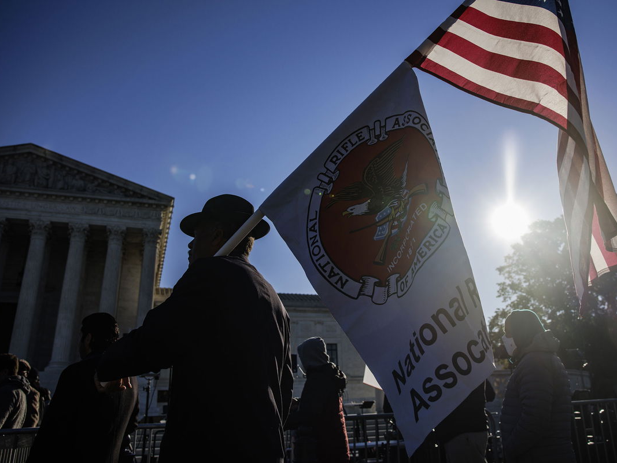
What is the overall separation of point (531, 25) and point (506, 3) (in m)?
0.24

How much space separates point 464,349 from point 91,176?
31190 mm

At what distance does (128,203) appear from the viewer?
29.2 m

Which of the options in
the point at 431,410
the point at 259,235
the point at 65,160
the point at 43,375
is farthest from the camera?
the point at 65,160

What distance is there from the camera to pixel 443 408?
2.17 metres

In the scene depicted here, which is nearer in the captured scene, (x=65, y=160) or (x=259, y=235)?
(x=259, y=235)

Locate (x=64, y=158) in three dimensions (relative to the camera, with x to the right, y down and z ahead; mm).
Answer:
(-15751, -4718, 28874)

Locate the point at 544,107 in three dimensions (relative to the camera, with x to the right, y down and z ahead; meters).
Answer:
(1.63, -0.85, 3.12)

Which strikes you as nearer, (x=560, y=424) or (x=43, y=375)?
(x=560, y=424)

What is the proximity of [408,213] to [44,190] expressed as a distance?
30436 millimetres

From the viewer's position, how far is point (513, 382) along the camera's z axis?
4042 millimetres

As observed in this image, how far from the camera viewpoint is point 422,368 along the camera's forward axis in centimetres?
228

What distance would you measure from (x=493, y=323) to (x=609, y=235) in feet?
108

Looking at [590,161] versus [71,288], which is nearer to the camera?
[590,161]

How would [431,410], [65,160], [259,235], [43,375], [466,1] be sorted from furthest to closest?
[65,160], [43,375], [466,1], [259,235], [431,410]

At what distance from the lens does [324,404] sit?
4.27 m

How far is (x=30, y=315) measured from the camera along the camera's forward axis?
2570 centimetres

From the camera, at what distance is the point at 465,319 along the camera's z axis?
2.41 meters

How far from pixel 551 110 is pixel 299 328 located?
39.0 metres

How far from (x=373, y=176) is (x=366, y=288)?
2.36 ft

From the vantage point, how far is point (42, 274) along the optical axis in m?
27.6

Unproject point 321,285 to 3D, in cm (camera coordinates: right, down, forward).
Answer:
(7, 31, 254)

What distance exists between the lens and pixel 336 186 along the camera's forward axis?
2729 millimetres
